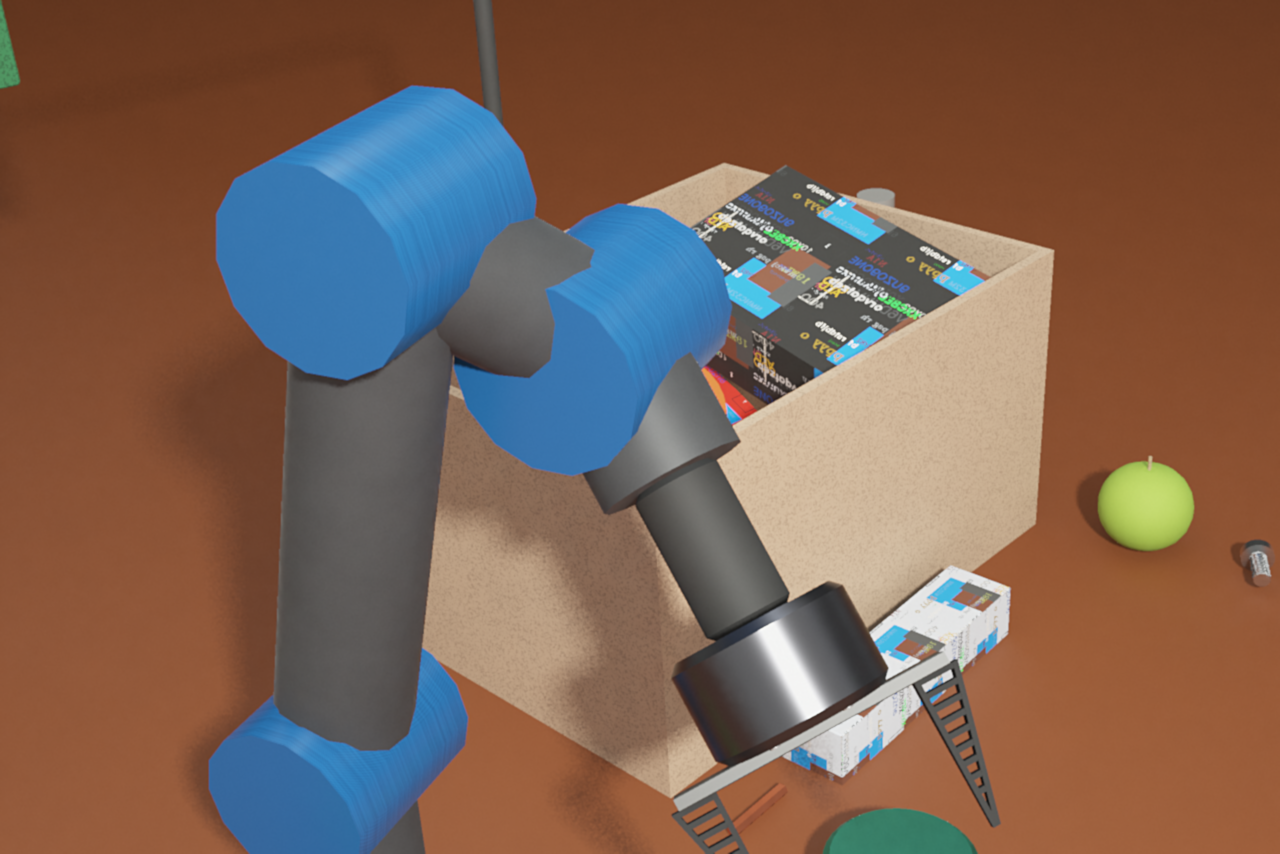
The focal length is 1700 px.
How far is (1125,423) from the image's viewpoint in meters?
1.393

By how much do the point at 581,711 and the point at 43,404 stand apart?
0.720 metres

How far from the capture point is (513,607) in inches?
41.78

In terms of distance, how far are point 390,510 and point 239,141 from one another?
1561 millimetres

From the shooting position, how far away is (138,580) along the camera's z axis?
4.146 feet

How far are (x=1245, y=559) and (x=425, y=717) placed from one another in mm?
650

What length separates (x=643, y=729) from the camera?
1012 mm

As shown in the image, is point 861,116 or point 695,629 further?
point 861,116

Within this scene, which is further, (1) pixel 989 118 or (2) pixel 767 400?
(1) pixel 989 118

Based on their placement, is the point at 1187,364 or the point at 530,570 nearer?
the point at 530,570

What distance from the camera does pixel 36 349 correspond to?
1.635 m

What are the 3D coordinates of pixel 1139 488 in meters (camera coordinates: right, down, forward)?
(0.352, 0.043, 1.196)

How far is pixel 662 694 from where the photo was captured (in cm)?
98.4

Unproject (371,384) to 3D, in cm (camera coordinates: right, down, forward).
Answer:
(-10.5, -1.7, 66.6)

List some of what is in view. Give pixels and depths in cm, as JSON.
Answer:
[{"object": "bolt", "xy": [1258, 560], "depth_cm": 117.8}]

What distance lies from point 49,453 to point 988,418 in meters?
0.795

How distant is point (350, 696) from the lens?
2.495ft

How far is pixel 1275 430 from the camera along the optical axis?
1370 mm
